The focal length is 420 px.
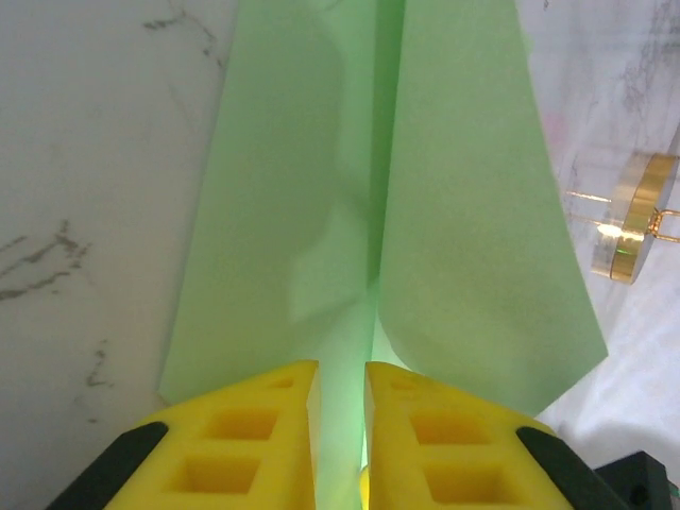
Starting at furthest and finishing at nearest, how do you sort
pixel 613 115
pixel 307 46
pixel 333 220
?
pixel 613 115, pixel 333 220, pixel 307 46

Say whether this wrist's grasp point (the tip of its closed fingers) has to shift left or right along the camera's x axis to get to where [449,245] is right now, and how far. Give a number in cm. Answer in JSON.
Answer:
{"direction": "right", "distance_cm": 2.5}

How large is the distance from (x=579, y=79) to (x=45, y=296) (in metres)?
0.22

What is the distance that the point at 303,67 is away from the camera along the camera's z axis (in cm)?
7.6

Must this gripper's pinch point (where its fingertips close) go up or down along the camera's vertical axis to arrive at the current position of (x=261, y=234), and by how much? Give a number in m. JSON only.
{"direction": "up", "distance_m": 0.033}

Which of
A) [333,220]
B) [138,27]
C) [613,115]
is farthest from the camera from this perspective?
[613,115]

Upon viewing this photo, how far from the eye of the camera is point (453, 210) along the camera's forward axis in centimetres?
9.5

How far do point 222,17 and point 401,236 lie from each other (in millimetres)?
62

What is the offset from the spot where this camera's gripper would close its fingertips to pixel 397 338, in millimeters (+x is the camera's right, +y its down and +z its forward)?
(15, -7, 15)

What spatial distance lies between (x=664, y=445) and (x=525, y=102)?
2.139ft

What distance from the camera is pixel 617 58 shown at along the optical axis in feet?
0.76

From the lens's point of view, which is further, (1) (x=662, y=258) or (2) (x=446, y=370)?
(1) (x=662, y=258)

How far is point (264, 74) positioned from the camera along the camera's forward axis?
0.07 m

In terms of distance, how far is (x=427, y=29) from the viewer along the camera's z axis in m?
0.09

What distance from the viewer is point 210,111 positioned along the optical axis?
0.213 ft

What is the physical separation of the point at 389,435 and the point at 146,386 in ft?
0.14

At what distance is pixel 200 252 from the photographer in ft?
0.23

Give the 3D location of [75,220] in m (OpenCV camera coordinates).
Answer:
(-0.035, -0.004, 0.056)

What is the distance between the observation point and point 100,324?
62 millimetres

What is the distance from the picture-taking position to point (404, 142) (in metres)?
0.10

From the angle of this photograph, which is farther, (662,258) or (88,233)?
(662,258)

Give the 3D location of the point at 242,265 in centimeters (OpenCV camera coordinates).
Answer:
(-1.8, 0.2, 7.9)

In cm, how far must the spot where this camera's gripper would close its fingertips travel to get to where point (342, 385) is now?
2.8

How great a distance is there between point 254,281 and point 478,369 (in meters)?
0.06

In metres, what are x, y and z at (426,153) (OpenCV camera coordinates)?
(0.020, -0.023, 0.096)

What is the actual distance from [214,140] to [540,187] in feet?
0.21
